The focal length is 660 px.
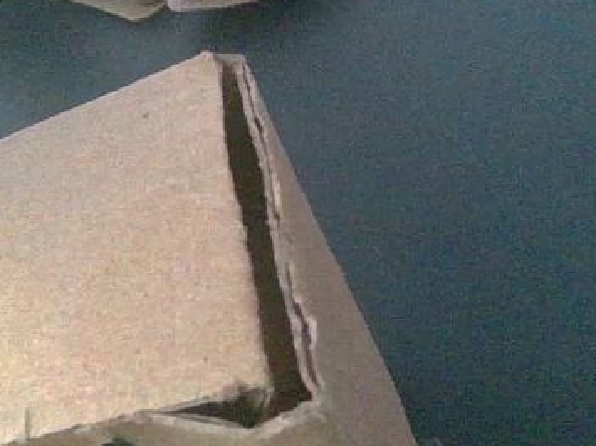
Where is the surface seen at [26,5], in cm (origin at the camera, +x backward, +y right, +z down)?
(-34.7, -14.5, -11.6)

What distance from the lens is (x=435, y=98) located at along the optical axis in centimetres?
19.7

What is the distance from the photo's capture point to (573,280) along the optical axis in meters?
0.148

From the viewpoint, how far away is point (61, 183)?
80 millimetres

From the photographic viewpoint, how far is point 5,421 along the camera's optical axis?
63 millimetres

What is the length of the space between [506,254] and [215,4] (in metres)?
0.154

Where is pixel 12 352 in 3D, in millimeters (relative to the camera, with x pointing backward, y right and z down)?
(-67, -30, 14)

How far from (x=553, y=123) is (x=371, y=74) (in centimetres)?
6.1

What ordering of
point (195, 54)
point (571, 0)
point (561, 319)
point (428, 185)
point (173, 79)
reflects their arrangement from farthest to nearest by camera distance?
point (195, 54) → point (571, 0) → point (428, 185) → point (561, 319) → point (173, 79)

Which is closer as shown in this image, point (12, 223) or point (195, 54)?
point (12, 223)

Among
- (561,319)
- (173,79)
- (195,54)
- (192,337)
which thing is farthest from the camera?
(195,54)

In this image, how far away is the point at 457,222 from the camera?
0.551 feet

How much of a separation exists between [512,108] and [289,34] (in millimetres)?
94

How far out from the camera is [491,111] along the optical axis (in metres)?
0.187

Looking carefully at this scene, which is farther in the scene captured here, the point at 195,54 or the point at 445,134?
the point at 195,54

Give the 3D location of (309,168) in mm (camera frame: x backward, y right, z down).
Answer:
(-197, 3, -16)

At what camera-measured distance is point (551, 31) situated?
198 millimetres

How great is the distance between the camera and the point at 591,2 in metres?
0.199

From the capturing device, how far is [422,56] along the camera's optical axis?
0.211 metres

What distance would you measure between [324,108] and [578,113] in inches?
2.93

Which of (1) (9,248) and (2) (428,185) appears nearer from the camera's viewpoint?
(1) (9,248)

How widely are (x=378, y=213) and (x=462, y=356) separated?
0.048m
